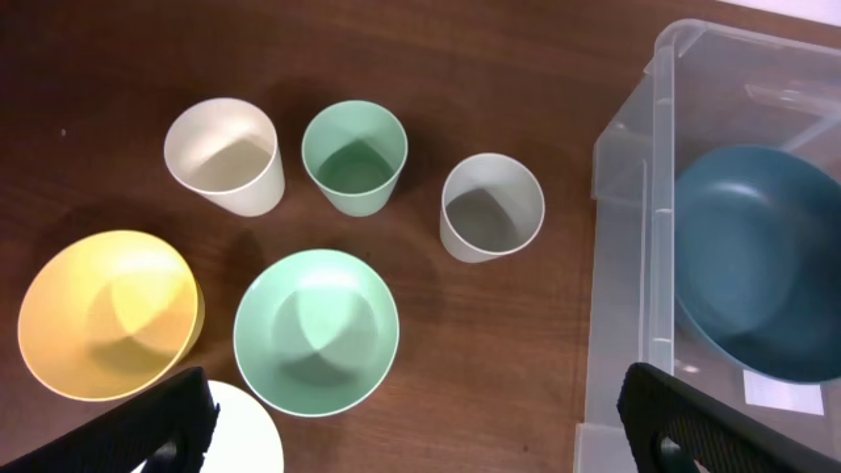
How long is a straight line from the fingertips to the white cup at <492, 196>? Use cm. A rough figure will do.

29 centimeters

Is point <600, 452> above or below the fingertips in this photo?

below

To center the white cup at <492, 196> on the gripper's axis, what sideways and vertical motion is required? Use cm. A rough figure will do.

6 centimeters right and 6 centimeters down

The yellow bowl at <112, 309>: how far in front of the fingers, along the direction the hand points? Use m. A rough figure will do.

0.21 meters

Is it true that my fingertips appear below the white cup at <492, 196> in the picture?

yes

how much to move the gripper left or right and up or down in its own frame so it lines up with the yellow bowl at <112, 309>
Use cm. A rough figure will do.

25 centimeters left and 13 centimeters down

